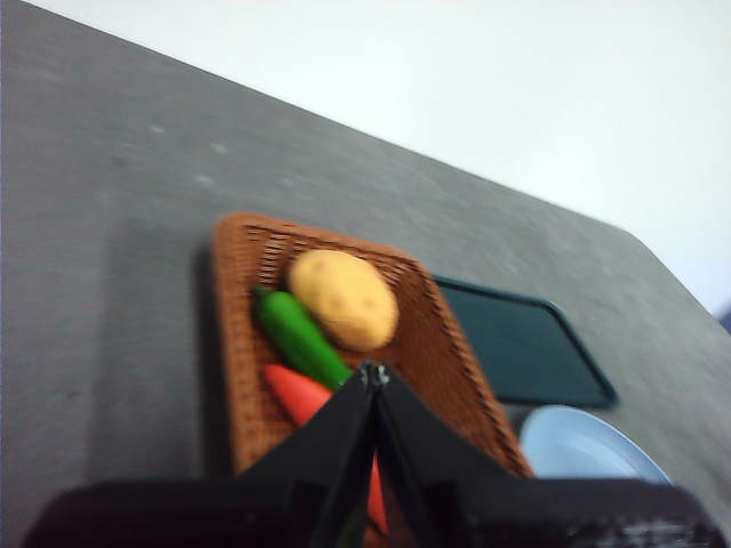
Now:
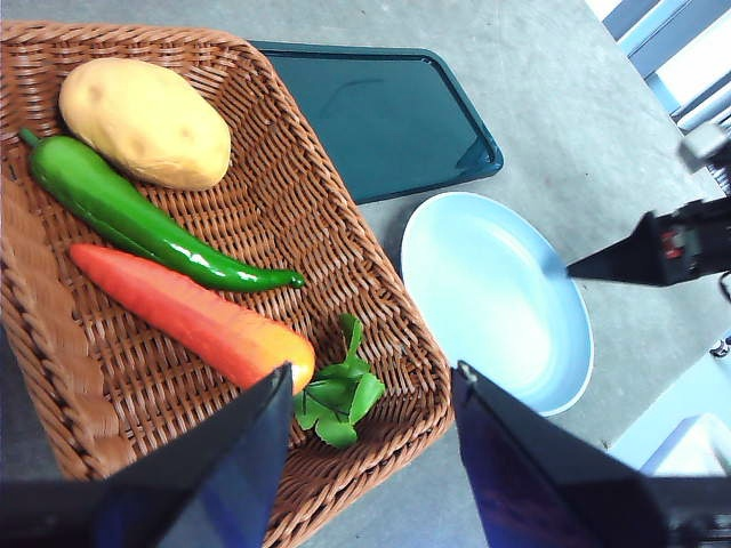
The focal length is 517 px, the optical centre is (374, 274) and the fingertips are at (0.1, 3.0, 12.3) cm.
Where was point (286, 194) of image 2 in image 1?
[430, 367]
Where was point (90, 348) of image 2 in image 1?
[266, 443]
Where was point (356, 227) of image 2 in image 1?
[486, 400]
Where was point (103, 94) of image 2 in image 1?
[323, 267]
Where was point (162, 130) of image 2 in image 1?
[355, 297]
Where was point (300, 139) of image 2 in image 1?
[446, 327]
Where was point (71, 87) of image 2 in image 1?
[300, 262]
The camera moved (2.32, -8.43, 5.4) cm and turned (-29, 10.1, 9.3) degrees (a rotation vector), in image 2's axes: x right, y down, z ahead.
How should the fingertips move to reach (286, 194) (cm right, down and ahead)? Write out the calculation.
In image 1: (430, 367)
Lens distortion: small
Without the rotation = (430, 367) rotated by (29, -10.1, -9.3) degrees = (330, 95)
Disparity in y = 95 − 194 = -99 px
Pixels from centre = 95 − 274 = -179 px
Depth = (focal length × move down − pixels from centre × move ahead) / disparity = (517 × (-8.43) − (-179) × 5.4) / (-99) = (-4358.31 − (-966.6)) / (-99) = -3391.71 / (-99) = 34.3 cm
Right of the camera = (x − centre x) × depth / focal length = (286 − 374) × 34.3 / 517 = -5.8 cm
Down from the camera = (y − centre y) × depth / focal length = (194 − 274) × 34.3 / 517 = -5.3 cm
From the fingertips = (right, down, depth) − fingertips = (-5.8, -5.3, 34.3) − (0.1, 3.0, 12.3) = (-5.9, -8.3, 22.0) cm
Would the fingertips close on that exact spot? no
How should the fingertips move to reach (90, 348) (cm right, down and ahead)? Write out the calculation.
In image 1: (266, 443)
Lens distortion: small
Without the rotation = (266, 443) rotated by (29, -10.1, -9.3) degrees = (180, 200)
Disparity in y = 200 − 348 = -148 px
Pixels from centre = 200 − 274 = -74 px
Depth = (focal length × move down − pixels from centre × move ahead) / disparity = (517 × (-8.43) − (-74) × 5.4) / (-148) = (-4358.31 − (-399.6)) / (-148) = -3958.71 / (-148) = 26.7 cm
Right of the camera = (x − centre x) × depth / focal length = (90 − 374) × 26.7 / 517 = -14.7 cm
Down from the camera = (y − centre y) × depth / focal length = (348 − 274) × 26.7 / 517 = 3.8 cm
From the fingertips = (right, down, depth) − fingertips = (-14.7, 3.8, 26.7) − (0.1, 3.0, 12.3) = (-14.8, 0.8, 14.4) cm
Would the fingertips close on that exact spot? no
